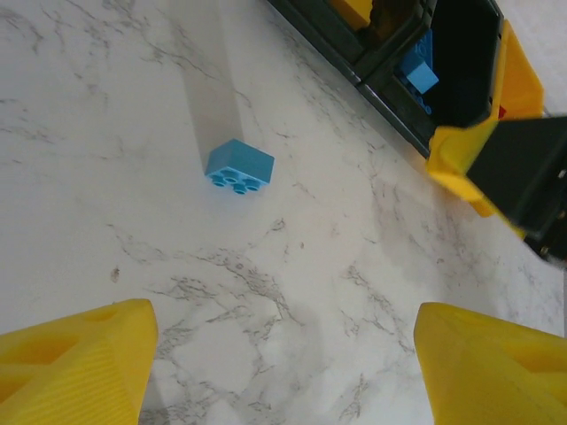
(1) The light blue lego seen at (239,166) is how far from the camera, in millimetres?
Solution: Maybe 209 millimetres.
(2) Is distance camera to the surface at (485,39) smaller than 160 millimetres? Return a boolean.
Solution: False
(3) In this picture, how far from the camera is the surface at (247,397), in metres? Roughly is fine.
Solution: 0.23 metres or so.
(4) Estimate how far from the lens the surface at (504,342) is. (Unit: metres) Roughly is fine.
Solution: It's about 0.07 metres away.
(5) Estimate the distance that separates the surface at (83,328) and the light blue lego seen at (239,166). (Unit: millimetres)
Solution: The distance is about 146 millimetres.
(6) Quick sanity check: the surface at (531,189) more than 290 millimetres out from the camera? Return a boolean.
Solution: False
